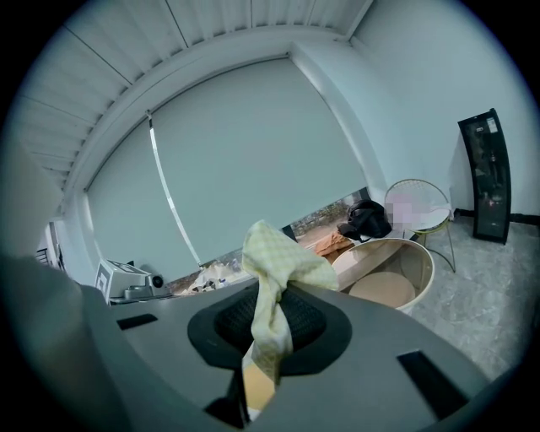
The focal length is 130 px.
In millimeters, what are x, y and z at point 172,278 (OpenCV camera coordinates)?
(-1013, 622, 1021)

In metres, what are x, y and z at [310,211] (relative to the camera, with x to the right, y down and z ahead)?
(0.326, -0.053, 1.054)

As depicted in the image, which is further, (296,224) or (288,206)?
(296,224)

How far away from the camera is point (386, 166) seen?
0.848 metres

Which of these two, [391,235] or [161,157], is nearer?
[391,235]

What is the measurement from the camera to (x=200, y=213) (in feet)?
3.285

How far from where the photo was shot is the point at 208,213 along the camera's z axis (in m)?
1.007

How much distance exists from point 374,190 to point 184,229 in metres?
1.818

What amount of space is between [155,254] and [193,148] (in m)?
1.104

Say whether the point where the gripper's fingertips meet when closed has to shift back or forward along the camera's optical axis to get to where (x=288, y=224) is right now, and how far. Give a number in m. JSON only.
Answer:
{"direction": "forward", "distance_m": 0.945}

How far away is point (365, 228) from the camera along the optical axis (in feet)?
3.025

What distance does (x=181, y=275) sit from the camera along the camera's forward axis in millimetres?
1026

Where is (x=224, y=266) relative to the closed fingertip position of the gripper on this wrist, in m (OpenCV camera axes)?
(-0.569, 0.525, 1.298)

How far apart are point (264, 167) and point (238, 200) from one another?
0.346 m

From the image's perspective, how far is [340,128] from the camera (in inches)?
40.05

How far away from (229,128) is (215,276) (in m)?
1.566

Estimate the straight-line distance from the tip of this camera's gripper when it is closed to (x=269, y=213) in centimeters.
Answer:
93.3

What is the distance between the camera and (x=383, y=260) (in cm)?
80.8

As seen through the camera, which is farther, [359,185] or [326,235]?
[326,235]

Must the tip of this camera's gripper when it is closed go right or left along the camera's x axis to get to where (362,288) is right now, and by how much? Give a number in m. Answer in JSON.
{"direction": "right", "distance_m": 0.670}

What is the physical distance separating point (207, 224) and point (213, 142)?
71.8 centimetres

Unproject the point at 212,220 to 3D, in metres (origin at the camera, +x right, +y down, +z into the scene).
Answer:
(-0.508, 0.026, 1.013)

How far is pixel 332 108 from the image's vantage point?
3.218 feet

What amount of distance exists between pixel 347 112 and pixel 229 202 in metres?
1.348

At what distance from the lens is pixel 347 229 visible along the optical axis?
1.004 m
